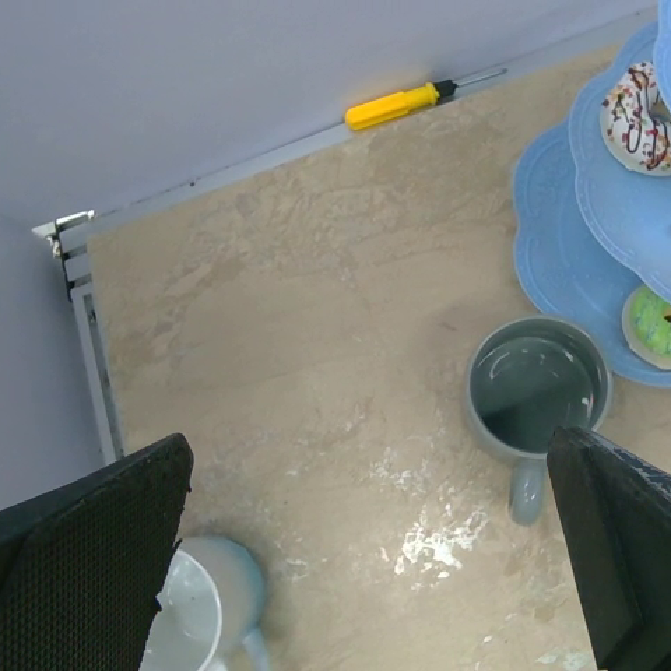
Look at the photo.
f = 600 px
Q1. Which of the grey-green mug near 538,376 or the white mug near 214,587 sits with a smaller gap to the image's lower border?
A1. the white mug

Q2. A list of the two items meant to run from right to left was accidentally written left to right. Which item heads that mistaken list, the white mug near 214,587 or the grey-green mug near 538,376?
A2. the white mug

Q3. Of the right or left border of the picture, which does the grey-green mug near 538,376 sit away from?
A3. left

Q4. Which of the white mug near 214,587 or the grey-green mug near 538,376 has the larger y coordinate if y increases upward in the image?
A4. the grey-green mug

